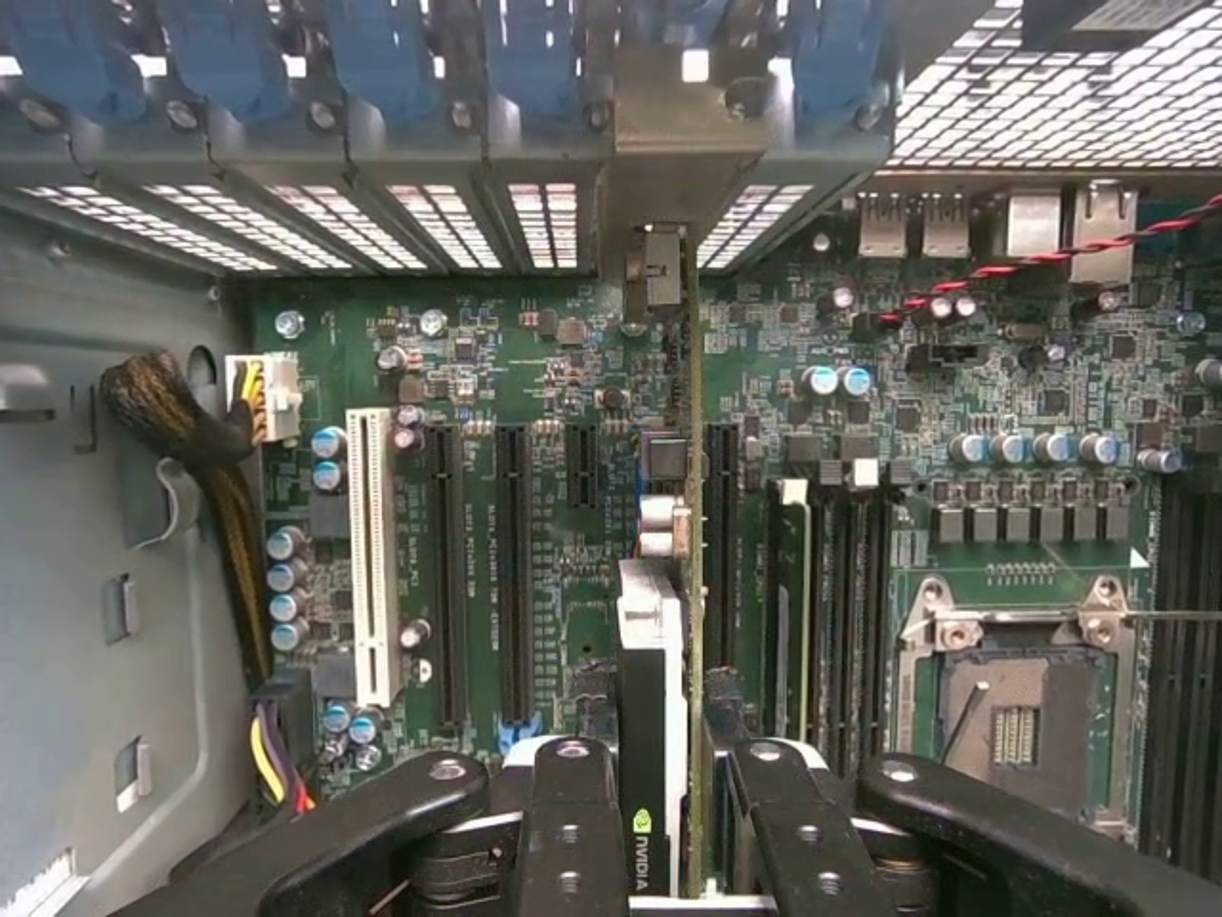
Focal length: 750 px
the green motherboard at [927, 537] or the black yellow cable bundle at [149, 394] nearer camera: black yellow cable bundle
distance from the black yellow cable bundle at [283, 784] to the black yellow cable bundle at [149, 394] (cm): 10.2
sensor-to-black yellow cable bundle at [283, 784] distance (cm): 18.9
